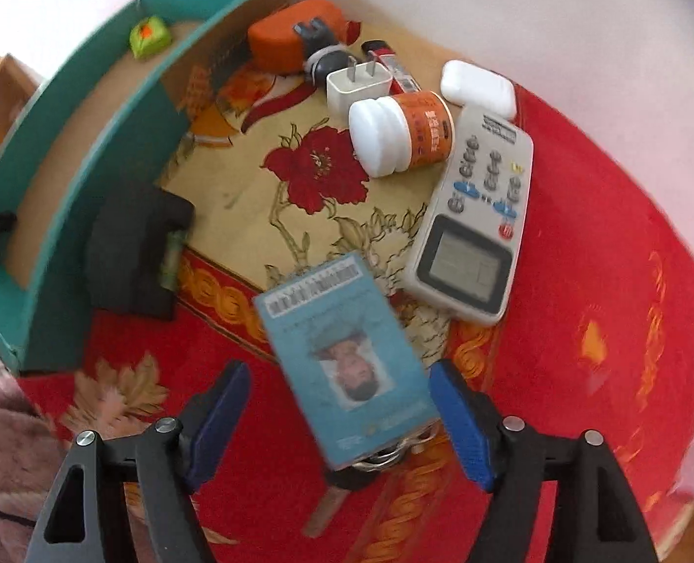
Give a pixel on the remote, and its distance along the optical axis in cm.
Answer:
(474, 228), 13.9 cm

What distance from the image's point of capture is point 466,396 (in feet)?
0.280

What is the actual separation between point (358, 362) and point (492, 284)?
73mm

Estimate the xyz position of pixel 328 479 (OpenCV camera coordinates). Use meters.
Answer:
(-0.009, 0.095, 0.123)

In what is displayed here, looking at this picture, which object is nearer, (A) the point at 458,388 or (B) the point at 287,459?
(A) the point at 458,388

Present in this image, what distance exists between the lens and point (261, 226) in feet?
0.493

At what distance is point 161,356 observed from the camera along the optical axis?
134 mm

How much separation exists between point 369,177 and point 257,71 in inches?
4.82

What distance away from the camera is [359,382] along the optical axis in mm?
120

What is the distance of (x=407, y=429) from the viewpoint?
110 mm

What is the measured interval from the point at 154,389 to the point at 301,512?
0.331 feet

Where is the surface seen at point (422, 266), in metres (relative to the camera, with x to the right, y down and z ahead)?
(0.034, -0.007, 0.134)

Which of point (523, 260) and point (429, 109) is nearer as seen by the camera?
point (429, 109)

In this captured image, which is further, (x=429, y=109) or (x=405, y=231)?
(x=405, y=231)

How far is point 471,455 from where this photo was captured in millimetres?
69

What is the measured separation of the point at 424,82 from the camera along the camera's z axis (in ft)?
0.575

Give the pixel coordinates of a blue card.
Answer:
[346,356]

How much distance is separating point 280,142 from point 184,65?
80 millimetres

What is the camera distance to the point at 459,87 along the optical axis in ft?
0.521
